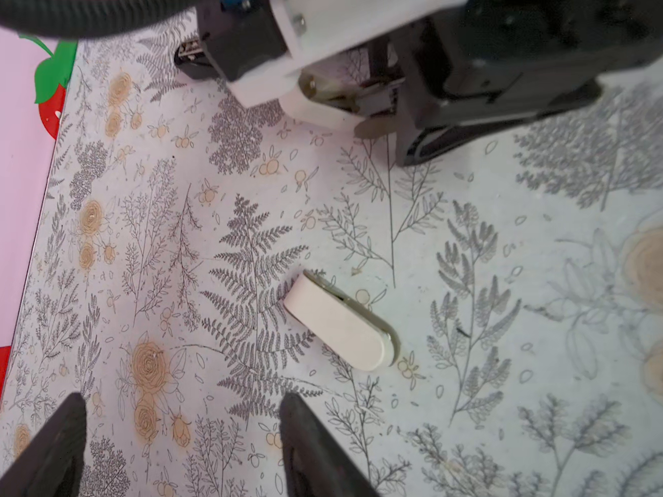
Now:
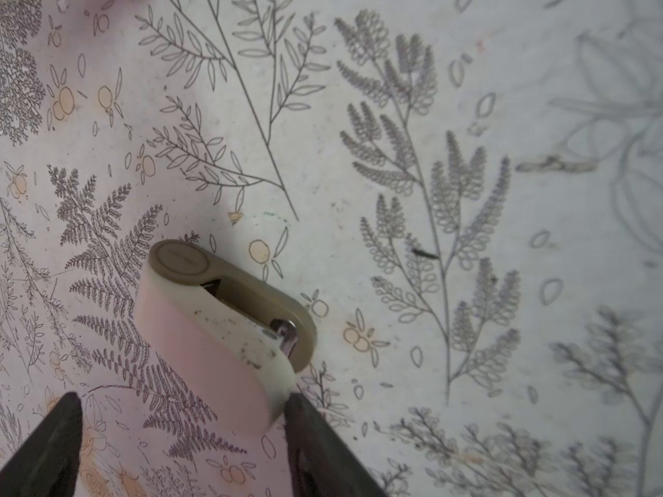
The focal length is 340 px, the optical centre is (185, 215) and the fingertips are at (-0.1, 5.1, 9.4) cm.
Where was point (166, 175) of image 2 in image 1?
[320, 232]
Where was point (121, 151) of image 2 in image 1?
[295, 207]
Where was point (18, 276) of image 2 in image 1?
[171, 248]
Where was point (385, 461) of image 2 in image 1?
[396, 456]
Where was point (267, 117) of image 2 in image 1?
[398, 228]
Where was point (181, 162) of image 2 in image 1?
[333, 229]
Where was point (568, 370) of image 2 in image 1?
[524, 425]
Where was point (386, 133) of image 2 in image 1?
[462, 263]
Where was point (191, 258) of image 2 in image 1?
[323, 283]
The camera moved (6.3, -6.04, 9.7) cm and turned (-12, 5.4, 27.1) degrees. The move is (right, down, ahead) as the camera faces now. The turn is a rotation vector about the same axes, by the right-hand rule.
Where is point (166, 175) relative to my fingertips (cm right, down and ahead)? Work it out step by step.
Match in image 1: (320, 232)
Lens distortion: small
Without the rotation = (320, 232) rotated by (12, -5.4, -27.1) degrees = (265, 107)
Disparity in x = 265 - 166 = 99 px
Pixels from centre = 265 - 185 = 80 px
Depth = (focal length * move right - pixels from centre * move ahead) / disparity = (340 * 6.3 - 80 * 9.7) / 99 = (2142 - 776) / 99 = 1366 / 99 = 13.8 cm
Right of the camera = (x - centre x) * depth / focal length = (166 - 185) * 13.8 / 340 = -0.8 cm
Down from the camera = (y - centre y) * depth / focal length = (175 - 215) * 13.8 / 340 = -1.6 cm
Offset = (right, down, depth) - fingertips = (-0.8, -1.6, 13.8) - (-0.1, 5.1, 9.4) = (-0.7, -6.7, 4.4) cm
Is that point where the fingertips would close? no
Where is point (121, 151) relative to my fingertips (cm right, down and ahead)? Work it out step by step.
Match in image 1: (295, 207)
Lens distortion: small
Without the rotation = (295, 207) rotated by (12, -5.4, -27.1) degrees = (233, 95)
Disparity in x = 233 - 121 = 112 px
Pixels from centre = 233 - 185 = 48 px
Depth = (focal length * move right - pixels from centre * move ahead) / disparity = (340 * 6.3 - 48 * 9.7) / 112 = (2142 - 465.6) / 112 = 1676.4 / 112 = 15.0 cm
Right of the camera ≈ -2.8 cm
Down from the camera ≈ -2.6 cm
Offset = (right, down, depth) - fingertips = (-2.8, -2.6, 15.0) - (-0.1, 5.1, 9.4) = (-2.7, -7.7, 5.6) cm
Is that point where the fingertips would close? no
